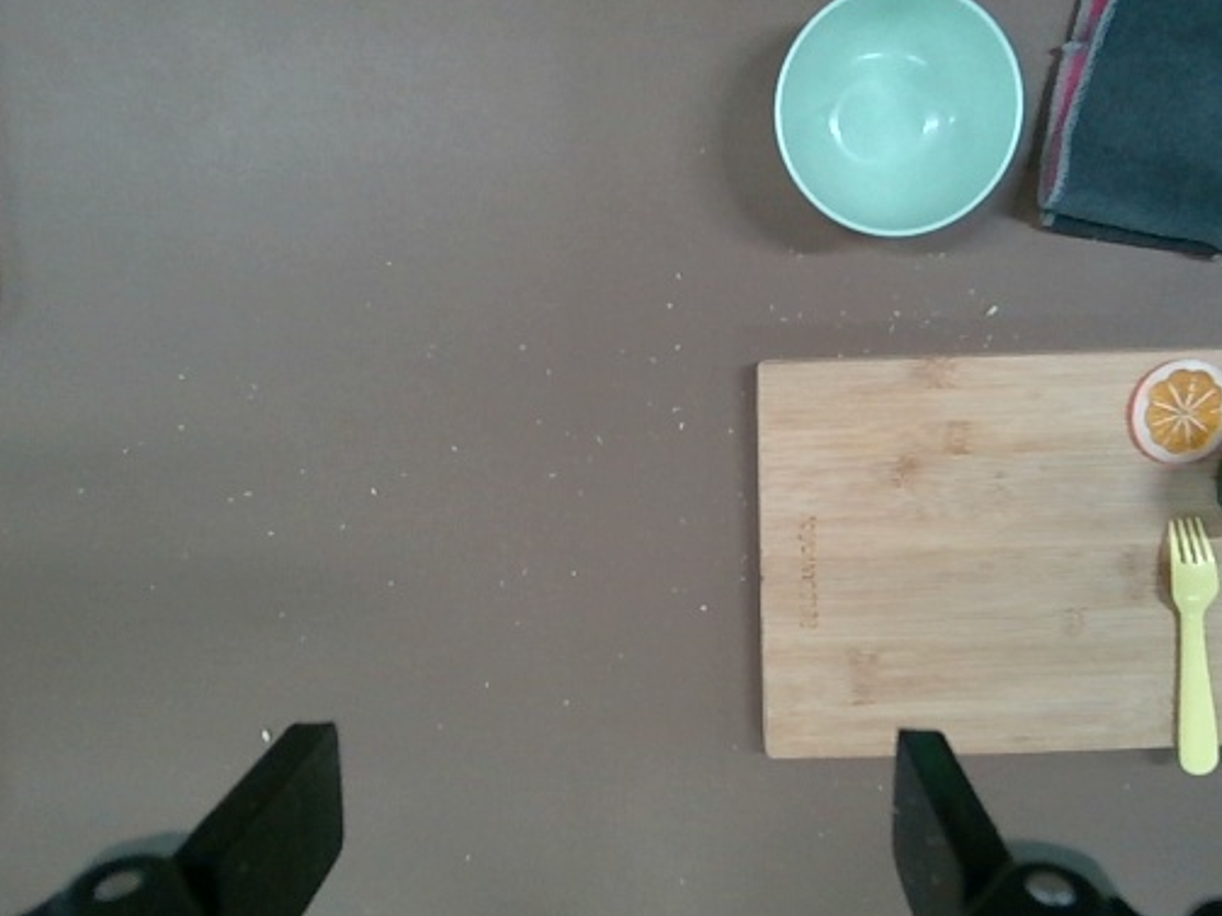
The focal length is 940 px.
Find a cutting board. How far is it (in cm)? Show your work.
Location: (965, 513)
Edges: (1054, 355), (1064, 749)
Size in the image = √((1064 - 1054)² + (749 - 355)²) = 394 px
Real size ≈ 23.5 cm
Distance = focal length · real size / size in the image = 940 · 23.5 / 394 = 56.1 cm
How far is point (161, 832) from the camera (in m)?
0.59
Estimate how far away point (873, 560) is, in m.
0.54
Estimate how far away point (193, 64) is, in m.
0.51
